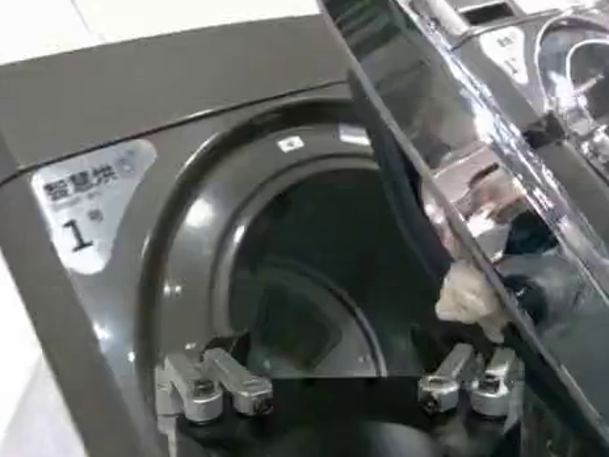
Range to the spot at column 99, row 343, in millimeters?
approx. 410 mm
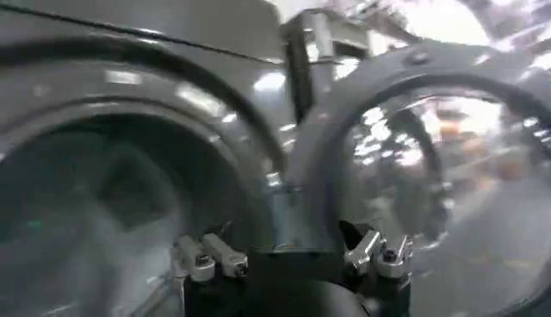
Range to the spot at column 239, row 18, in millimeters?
approx. 576 mm
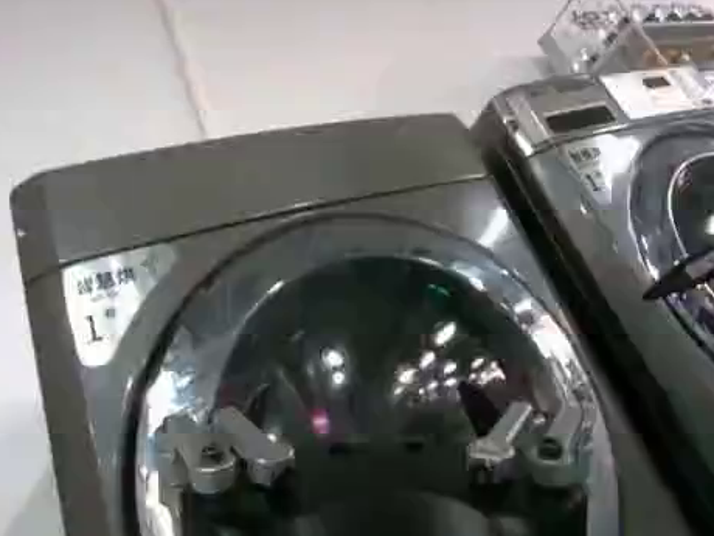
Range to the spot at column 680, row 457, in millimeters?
approx. 702 mm
